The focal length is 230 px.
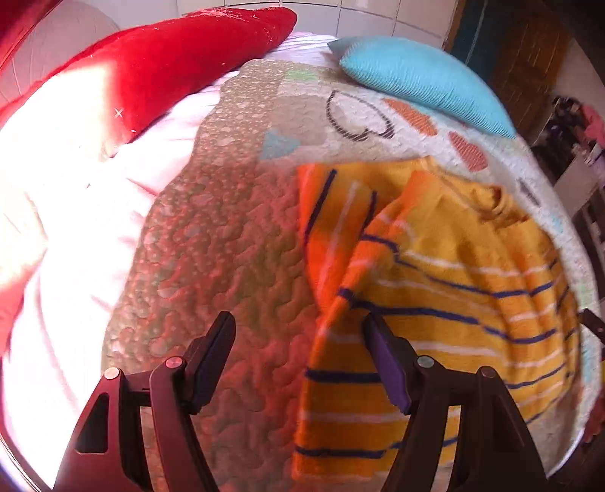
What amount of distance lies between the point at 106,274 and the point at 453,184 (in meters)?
0.380

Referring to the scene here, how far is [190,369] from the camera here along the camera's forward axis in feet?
0.223

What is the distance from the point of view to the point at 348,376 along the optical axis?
0.103 metres

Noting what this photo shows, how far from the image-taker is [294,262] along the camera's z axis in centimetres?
18.0

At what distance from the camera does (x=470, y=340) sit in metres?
0.111

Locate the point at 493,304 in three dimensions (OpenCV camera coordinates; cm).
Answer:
(14.7, 3.9, 12.9)

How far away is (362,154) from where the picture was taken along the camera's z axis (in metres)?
0.256

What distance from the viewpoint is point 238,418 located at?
0.119m

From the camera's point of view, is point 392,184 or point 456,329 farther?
point 392,184

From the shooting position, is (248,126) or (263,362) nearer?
(263,362)

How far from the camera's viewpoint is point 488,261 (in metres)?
0.142

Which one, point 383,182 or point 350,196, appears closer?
point 350,196

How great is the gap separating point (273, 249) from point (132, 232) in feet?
0.447

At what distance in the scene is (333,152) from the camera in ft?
0.826

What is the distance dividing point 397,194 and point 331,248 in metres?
0.108

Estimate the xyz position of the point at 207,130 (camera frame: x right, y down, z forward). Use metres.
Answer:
(-0.117, -0.154, 0.247)

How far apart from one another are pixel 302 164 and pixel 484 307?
0.712ft
